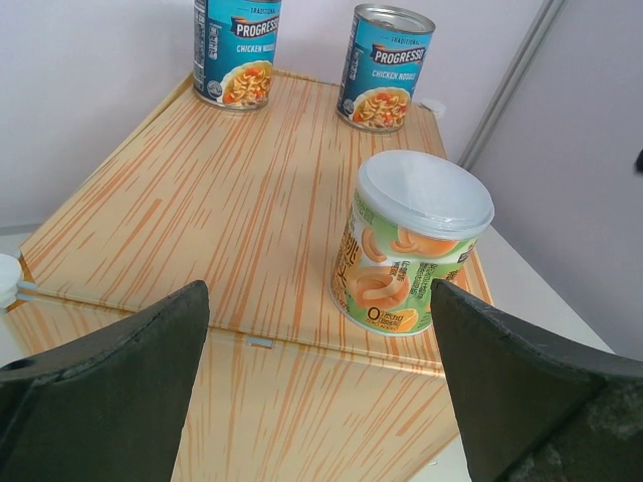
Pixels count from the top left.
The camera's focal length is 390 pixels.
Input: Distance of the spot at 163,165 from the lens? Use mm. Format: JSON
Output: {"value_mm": 320}
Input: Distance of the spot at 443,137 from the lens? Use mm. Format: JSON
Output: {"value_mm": 916}
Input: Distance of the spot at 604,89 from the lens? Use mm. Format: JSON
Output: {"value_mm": 707}
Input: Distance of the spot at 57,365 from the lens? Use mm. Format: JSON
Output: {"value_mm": 73}
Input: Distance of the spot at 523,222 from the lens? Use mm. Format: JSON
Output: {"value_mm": 891}
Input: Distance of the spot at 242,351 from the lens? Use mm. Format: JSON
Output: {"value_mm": 229}
